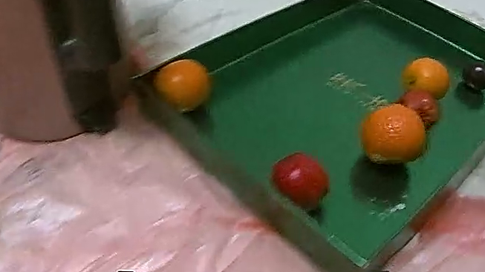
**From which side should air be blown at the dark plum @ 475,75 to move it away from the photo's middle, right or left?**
left

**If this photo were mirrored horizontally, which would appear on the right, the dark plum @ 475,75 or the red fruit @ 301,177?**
the red fruit

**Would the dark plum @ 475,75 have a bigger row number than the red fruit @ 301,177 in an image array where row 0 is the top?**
no

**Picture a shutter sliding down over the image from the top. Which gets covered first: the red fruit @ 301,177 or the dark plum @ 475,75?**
the dark plum

